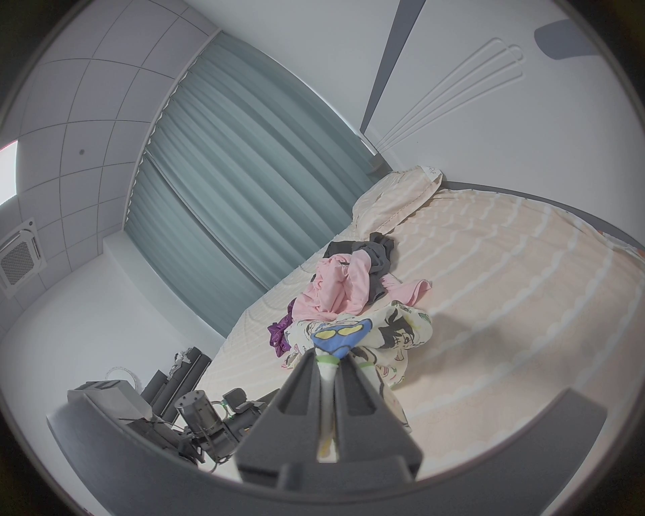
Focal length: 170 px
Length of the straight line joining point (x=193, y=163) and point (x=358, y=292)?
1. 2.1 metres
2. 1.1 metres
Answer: 1
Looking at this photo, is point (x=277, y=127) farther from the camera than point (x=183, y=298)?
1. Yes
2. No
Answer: 2
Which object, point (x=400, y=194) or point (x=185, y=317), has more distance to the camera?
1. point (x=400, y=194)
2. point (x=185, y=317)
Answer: 2
